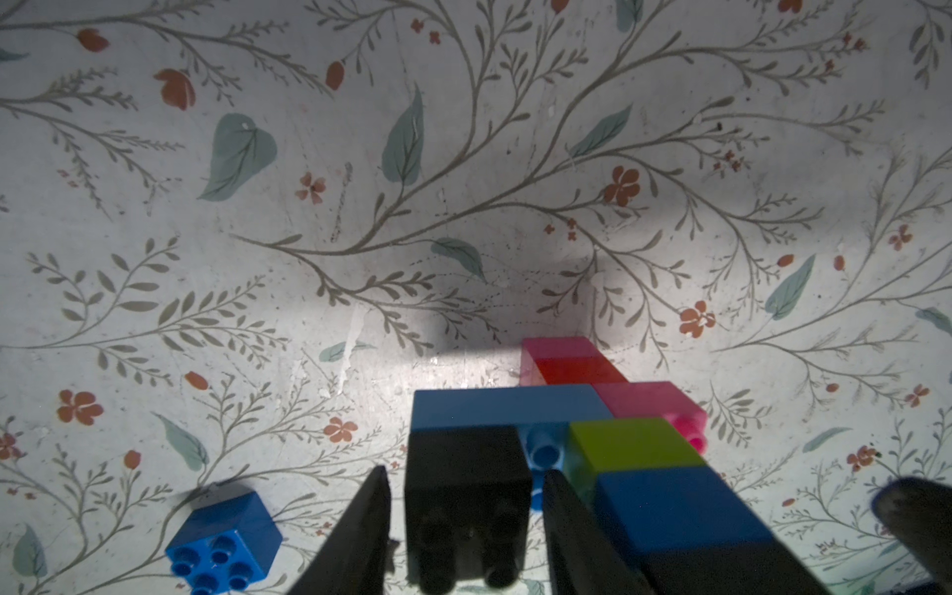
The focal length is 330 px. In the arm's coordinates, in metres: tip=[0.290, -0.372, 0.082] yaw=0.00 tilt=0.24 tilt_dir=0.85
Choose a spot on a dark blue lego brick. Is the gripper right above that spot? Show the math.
Dark blue lego brick: pixel (223, 548)
Going straight down, the gripper lands at: (476, 486)
Error right in the image ≈ -0.103 m
Error up in the image ≈ -0.061 m
Image right, in the arm's axes = (cos(yaw), sin(yaw)) = (cos(0.00), sin(0.00)) = (1.000, 0.000)
Image up, in the arm's axes = (-sin(yaw), cos(yaw)) = (0.000, 1.000)
Move = error right × image right + error up × image up = -0.103 × (1.000, 0.000) + (-0.061) × (0.000, 1.000) = (-0.103, -0.061) m
Target = tip + move = (0.290, -0.372) + (-0.103, -0.061) = (0.187, -0.433) m
Length of the move = √((-0.103)² + (-0.061)²) = 0.120 m
Lined up (within 0.02 m)? 0.120 ≥ 0.02, so no
